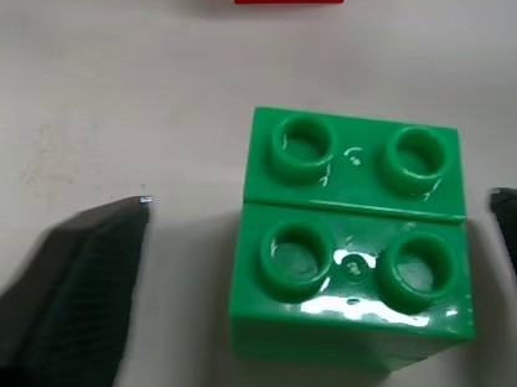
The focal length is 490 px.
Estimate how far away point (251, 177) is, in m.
0.079
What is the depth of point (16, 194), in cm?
10.5
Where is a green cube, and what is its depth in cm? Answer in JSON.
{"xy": [355, 244], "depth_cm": 7.6}
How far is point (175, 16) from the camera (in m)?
0.130
